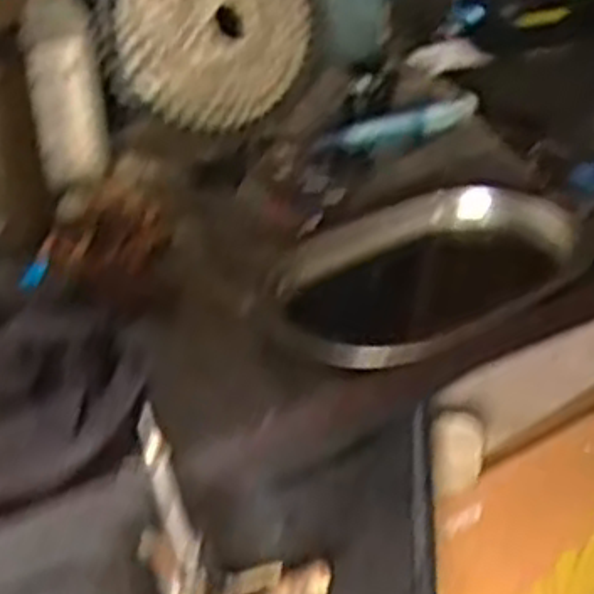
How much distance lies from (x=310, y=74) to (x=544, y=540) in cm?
44.3

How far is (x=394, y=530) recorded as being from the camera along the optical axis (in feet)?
2.25

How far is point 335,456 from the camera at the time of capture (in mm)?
604

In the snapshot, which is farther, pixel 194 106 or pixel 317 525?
pixel 194 106

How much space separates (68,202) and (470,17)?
15.74 inches

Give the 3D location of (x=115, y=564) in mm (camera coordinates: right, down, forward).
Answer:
(-98, 144, 582)

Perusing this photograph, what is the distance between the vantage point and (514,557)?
867 mm

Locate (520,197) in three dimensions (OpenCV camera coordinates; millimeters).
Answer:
(156, -69, 735)

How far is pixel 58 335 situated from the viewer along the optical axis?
1.974 ft

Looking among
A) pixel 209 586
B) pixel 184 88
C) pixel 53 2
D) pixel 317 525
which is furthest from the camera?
pixel 184 88

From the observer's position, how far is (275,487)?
58.7cm

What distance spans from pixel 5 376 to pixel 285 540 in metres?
0.19

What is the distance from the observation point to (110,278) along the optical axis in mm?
711

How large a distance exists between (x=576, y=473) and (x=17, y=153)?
0.48 metres

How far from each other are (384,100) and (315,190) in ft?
0.37

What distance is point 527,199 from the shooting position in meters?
0.73

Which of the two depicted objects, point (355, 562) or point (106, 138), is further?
point (106, 138)

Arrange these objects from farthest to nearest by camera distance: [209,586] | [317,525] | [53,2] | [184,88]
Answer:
[184,88], [53,2], [317,525], [209,586]

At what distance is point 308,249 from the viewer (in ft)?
2.27

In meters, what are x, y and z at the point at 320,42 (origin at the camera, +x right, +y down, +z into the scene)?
(0.021, -0.227, 0.940)

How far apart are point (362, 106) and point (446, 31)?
0.17m

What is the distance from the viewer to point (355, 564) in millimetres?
673

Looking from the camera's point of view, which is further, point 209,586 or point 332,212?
point 332,212
